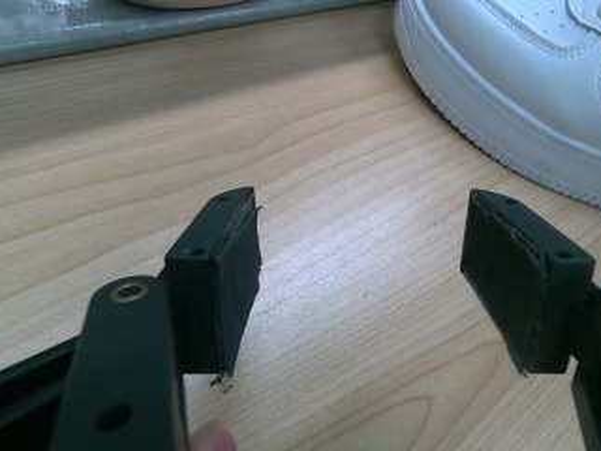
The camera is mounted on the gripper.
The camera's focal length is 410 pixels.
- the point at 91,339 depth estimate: 2.6 inches
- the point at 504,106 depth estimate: 7.4 inches
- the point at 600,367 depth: 2.6 inches
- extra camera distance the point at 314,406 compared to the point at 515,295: 1.8 inches
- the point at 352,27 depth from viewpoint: 9.5 inches
